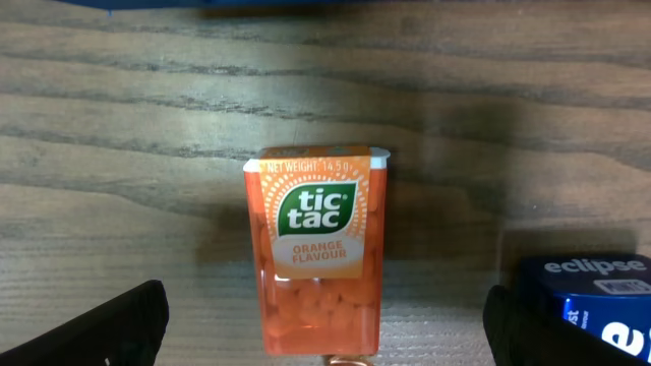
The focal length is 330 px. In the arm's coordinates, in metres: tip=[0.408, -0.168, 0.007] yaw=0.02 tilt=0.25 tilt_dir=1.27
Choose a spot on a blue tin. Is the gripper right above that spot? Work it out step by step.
Blue tin: pixel (595, 295)
Spot straight below the gripper: (319, 304)
Offset right in the picture ≈ 0.072 m
Offset up in the picture ≈ 0.009 m
Picture right, in the arm's axes = (cos(yaw), sin(yaw)) = (cos(0.02), sin(0.02)) = (1.000, 0.020)
Picture up, in the arm's axes = (-sin(yaw), cos(yaw)) = (-0.020, 1.000)
Move = offset right * picture right + offset up * picture up = 0.072 * (1.000, 0.020) + 0.009 * (-0.020, 1.000) = (0.072, 0.010) m
Goal = tip + move = (0.408, -0.168) + (0.072, 0.010) = (0.480, -0.158) m
Length of the move = sqrt(0.072^2 + 0.010^2) = 0.073 m
Lined up (within 0.02 m)? 0.073 >= 0.02, so no
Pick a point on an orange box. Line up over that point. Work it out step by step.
Orange box: pixel (316, 245)
Spot straight below the gripper: (319, 304)
Offset right in the picture ≈ -0.001 m
Offset up in the picture ≈ 0.019 m
Picture right, in the arm's axes = (cos(yaw), sin(yaw)) = (cos(0.02), sin(0.02)) = (1.000, 0.020)
Picture up, in the arm's axes = (-sin(yaw), cos(yaw)) = (-0.020, 1.000)
Move = offset right * picture right + offset up * picture up = -0.001 * (1.000, 0.020) + 0.019 * (-0.020, 1.000) = (-0.001, 0.019) m
Goal = tip + move = (0.408, -0.168) + (-0.001, 0.019) = (0.407, -0.149) m
Length of the move = sqrt((-0.001)^2 + 0.019^2) = 0.019 m
Already lined up (within 0.02 m)? 0.019 < 0.02, so yes
